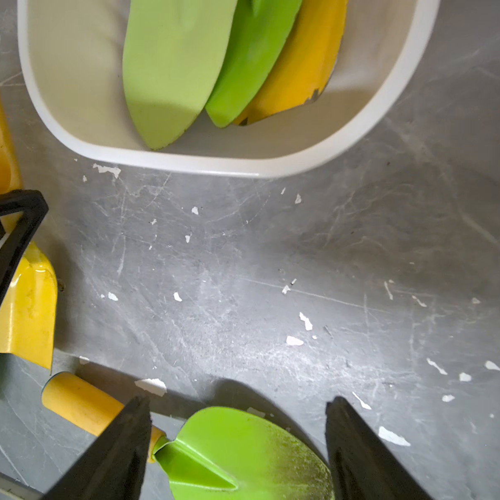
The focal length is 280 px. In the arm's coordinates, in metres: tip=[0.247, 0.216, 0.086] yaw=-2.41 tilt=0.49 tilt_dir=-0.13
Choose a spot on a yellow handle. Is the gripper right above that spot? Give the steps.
Yellow handle: pixel (73, 398)
Spot straight below the gripper: (273, 327)
Offset right in the image ≈ -0.132 m
Offset up in the image ≈ -0.055 m
Image right, in the arm's axes = (cos(yaw), sin(yaw)) = (cos(-2.41), sin(-2.41)) = (-0.744, -0.668)
Image up, in the arm's axes = (-sin(yaw), cos(yaw)) = (0.668, -0.744)
Move = offset right * image right + offset up * image up = -0.132 * (-0.744, -0.668) + (-0.055) * (0.668, -0.744) = (0.061, 0.129) m
Goal = tip + move = (0.247, 0.216) + (0.061, 0.129) = (0.308, 0.345) m
Length of the move = sqrt(0.061^2 + 0.129^2) = 0.143 m
Lined up (within 0.02 m)? 0.143 >= 0.02, so no
